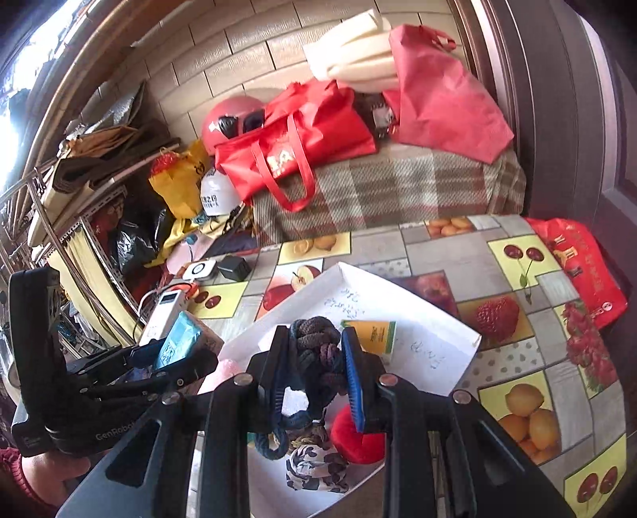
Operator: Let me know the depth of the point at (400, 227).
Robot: roughly 468 mm
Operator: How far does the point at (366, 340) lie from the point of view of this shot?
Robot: roughly 272 mm
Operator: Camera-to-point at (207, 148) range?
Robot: roughly 655 mm
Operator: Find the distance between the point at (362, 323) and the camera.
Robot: roughly 296 mm
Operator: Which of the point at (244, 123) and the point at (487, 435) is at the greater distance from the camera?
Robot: the point at (244, 123)
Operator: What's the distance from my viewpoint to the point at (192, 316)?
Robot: roughly 178 mm
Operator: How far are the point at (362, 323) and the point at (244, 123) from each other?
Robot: roughly 623 mm
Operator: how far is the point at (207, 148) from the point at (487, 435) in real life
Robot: roughly 846 mm
